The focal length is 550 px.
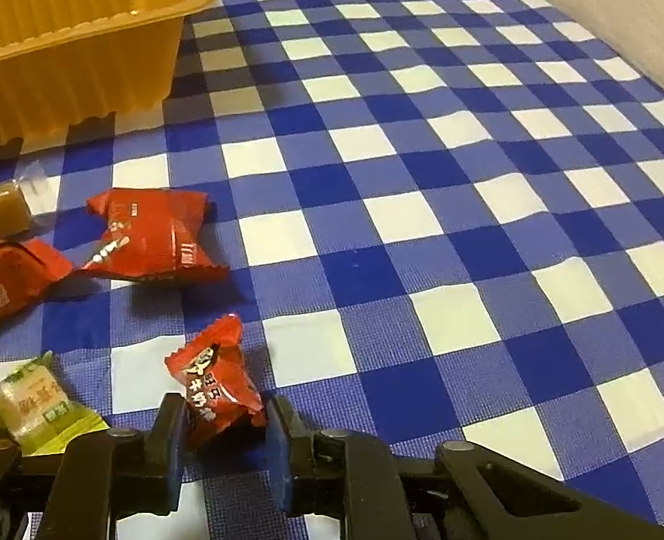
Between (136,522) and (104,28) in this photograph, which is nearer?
(136,522)

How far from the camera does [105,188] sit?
25.0 centimetres

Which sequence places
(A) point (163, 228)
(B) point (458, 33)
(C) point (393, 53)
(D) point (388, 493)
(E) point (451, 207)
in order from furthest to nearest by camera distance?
(B) point (458, 33), (C) point (393, 53), (E) point (451, 207), (A) point (163, 228), (D) point (388, 493)

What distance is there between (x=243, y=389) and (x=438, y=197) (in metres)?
0.134

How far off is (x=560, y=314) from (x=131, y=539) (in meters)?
0.171

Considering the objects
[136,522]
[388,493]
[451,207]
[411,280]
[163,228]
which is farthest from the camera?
[451,207]

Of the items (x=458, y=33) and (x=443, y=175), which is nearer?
(x=443, y=175)

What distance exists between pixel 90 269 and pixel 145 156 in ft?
0.342

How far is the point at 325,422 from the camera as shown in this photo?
0.174 metres

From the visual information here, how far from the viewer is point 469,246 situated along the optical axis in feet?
0.755

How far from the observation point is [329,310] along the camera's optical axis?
0.673 feet

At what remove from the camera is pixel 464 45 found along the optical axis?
36.4 centimetres

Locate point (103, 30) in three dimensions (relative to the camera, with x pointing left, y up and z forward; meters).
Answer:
(0.103, 0.114, 0.232)

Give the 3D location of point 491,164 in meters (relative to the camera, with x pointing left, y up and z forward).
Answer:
(-0.080, 0.051, 0.270)

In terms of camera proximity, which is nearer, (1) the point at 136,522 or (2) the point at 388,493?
(2) the point at 388,493

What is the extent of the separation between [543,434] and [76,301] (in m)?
0.178

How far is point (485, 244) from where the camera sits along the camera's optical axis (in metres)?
0.232

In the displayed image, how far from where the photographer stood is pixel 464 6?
41.7 centimetres

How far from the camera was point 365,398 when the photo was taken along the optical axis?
181 millimetres

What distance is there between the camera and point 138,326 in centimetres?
19.6

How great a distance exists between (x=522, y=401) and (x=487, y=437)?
19mm

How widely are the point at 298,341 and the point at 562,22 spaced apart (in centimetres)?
36.9

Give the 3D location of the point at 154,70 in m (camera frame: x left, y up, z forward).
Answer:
(0.092, 0.108, 0.278)
